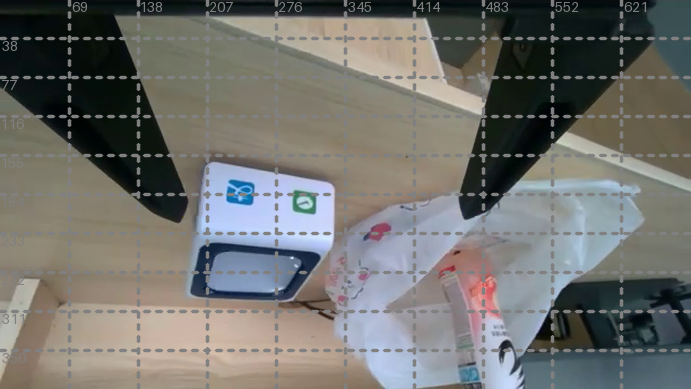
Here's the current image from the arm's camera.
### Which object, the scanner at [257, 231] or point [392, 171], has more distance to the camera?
Point [392, 171].

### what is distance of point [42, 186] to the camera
Around 278 mm.

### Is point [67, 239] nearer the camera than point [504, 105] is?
Nope.

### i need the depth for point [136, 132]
Around 91 mm.

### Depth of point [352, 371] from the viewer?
Around 632 mm.

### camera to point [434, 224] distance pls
Around 317 mm.

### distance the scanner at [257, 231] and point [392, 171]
Around 120 mm.

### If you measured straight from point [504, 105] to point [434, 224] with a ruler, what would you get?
Around 240 mm.

